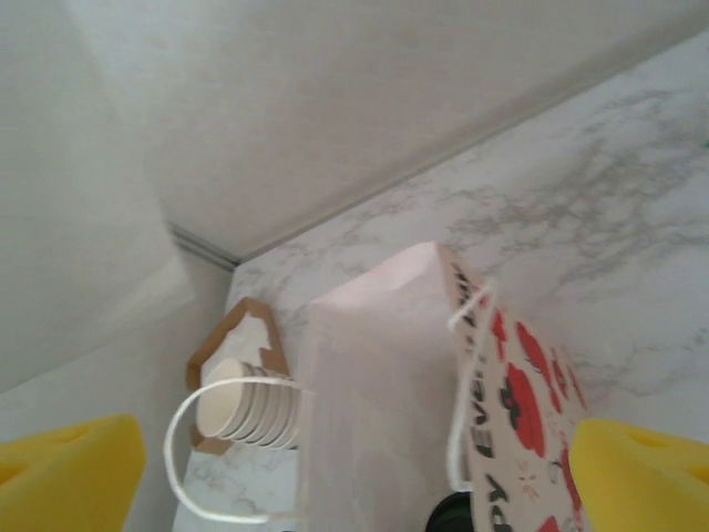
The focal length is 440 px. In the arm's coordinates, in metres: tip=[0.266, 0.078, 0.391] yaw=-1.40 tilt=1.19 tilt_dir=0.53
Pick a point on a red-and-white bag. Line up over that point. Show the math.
Red-and-white bag: at (381, 411)
Where the gripper would land: below the image
Gap right in the image: about -0.150 m
Gap up in the image: about 0.085 m
Image right, in the arm's axes = (cos(yaw), sin(yaw)) = (cos(-1.40), sin(-1.40)) = (0.170, -0.985)
Image up, in the arm's axes = (-sin(yaw), cos(yaw)) = (0.985, 0.170)
Move = gap right * image right + gap up * image up = -0.150 * (0.170, -0.985) + 0.085 * (0.985, 0.170) = (0.058, 0.162) m
Target = tip + move = (0.266, 0.078) + (0.058, 0.162) = (0.324, 0.240) m
Distance to move = sqrt(0.058^2 + 0.162^2) = 0.172 m
Lined up already (within 0.02 m)? 0.172 >= 0.02, so no
